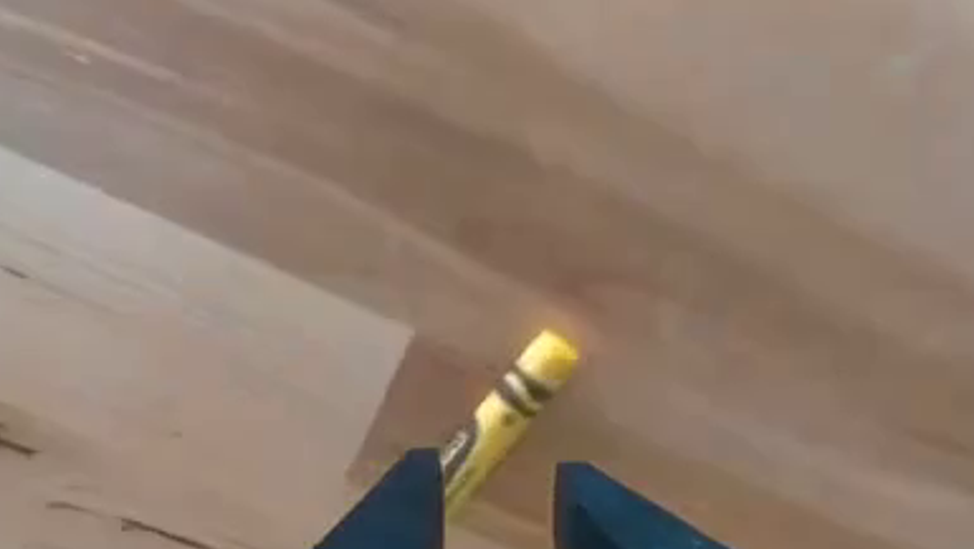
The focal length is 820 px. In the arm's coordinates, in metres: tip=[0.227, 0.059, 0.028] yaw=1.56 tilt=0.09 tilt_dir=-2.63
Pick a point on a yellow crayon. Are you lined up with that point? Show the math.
Yellow crayon: at (479, 446)
Spot straight below the gripper: (508, 389)
Gap right in the picture ~ -0.005 m
Gap up in the picture ~ -0.011 m
Picture right, in the arm's axes = (cos(yaw), sin(yaw)) = (cos(1.56), sin(1.56)) = (0.011, 1.000)
Picture up, in the arm's axes = (-sin(yaw), cos(yaw)) = (-1.000, 0.011)
Move = gap right * picture right + gap up * picture up = -0.005 * (0.011, 1.000) + (-0.011) * (-1.000, 0.011) = (0.011, -0.005) m
Goal = tip + move = (0.227, 0.059) + (0.011, -0.005) = (0.238, 0.054) m
Distance to move = sqrt(0.011**2 + (-0.005)**2) = 0.012 m
Lined up (within 0.02 m)? 0.012 < 0.02, so yes
